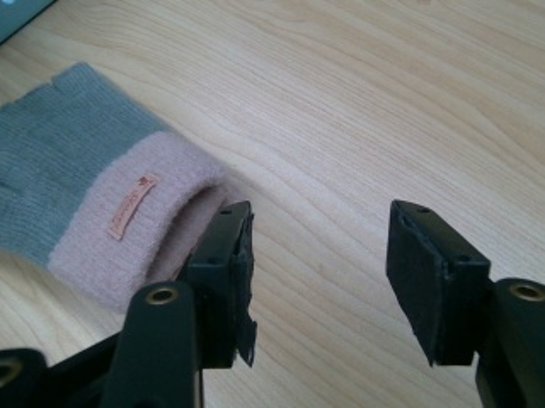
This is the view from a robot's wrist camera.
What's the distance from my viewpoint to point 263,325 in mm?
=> 176 millimeters
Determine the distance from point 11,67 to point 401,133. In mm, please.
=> 264 millimeters
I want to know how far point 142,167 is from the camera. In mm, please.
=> 171 millimeters
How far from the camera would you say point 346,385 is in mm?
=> 162 millimeters
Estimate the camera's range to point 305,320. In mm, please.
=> 175 millimeters
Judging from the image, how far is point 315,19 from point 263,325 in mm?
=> 206 millimeters
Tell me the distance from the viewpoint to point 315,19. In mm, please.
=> 255 millimeters
